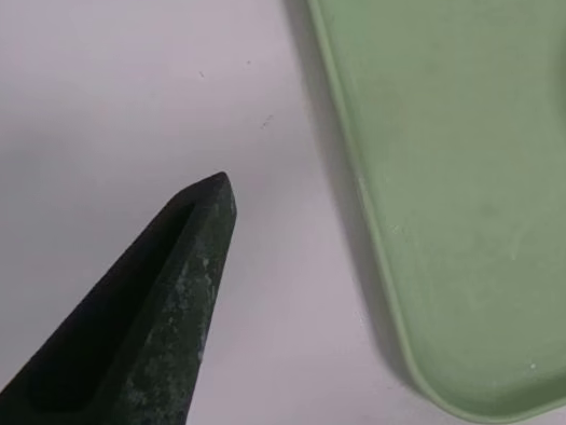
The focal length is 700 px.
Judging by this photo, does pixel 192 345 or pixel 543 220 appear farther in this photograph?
pixel 543 220

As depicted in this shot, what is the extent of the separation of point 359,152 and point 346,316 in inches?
2.18

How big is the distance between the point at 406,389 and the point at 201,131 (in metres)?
0.111

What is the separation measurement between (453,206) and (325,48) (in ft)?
0.223

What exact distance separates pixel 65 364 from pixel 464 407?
0.178 meters

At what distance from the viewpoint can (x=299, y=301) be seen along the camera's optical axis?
23.6 cm

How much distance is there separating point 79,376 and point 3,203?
16.6 cm

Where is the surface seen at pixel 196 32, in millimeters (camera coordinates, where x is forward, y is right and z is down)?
(236, -26, -58)

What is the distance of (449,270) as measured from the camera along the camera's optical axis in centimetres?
23.4

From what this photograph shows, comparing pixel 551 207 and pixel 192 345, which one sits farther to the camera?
pixel 551 207

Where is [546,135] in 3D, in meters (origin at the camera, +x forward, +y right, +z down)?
(0.233, 0.093, -0.027)

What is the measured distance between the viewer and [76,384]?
8.3cm

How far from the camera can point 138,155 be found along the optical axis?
0.775 feet

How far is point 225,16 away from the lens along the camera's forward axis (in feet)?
0.773

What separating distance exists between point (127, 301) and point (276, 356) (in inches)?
5.80

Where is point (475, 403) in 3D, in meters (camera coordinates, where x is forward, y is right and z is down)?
(0.233, 0.067, 0.067)

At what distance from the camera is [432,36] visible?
0.233 metres

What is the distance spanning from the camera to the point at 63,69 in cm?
23.6

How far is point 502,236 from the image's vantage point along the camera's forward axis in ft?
0.767

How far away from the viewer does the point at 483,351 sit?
0.768 ft
